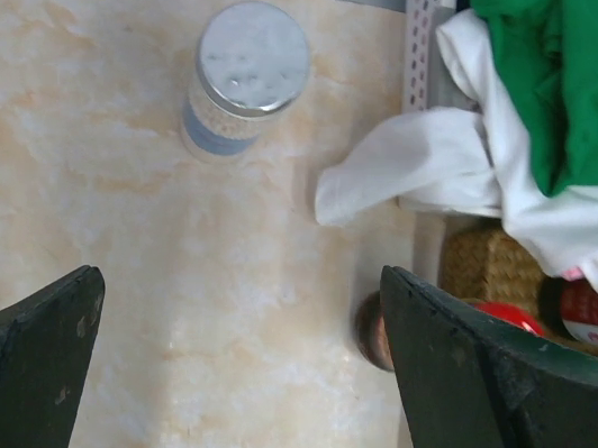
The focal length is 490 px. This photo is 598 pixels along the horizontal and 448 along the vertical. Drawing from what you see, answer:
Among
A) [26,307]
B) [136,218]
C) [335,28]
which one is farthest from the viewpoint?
[335,28]

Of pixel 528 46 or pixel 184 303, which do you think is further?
pixel 184 303

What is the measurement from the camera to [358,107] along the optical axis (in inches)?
16.54

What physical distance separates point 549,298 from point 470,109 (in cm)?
20.3

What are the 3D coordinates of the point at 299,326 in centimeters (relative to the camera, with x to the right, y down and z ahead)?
(-0.1, 8.2, 39.3)

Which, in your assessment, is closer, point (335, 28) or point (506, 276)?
point (335, 28)

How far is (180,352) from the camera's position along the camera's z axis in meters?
0.364

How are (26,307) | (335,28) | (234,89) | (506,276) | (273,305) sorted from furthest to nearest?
(506,276), (335,28), (273,305), (234,89), (26,307)

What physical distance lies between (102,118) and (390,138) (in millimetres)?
215

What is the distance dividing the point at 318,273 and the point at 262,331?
6.5 centimetres

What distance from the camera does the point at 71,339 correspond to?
0.117 meters

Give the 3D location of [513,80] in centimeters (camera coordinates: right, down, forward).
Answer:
(13.3, -9.0, 32.0)

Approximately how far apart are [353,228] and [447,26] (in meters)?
0.166

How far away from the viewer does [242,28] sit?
0.239 m

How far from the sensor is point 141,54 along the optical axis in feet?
1.208

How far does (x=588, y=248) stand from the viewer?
33.1 centimetres

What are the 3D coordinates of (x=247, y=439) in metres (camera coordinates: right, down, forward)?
(-0.041, 0.167, 0.375)

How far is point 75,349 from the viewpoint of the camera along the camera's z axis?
4.75 inches

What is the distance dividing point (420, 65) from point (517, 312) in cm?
20.6

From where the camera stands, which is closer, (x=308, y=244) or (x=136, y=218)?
(x=136, y=218)

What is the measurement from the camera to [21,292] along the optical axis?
1.088ft

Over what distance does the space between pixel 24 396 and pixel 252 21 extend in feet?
0.674

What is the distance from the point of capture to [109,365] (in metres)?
0.347
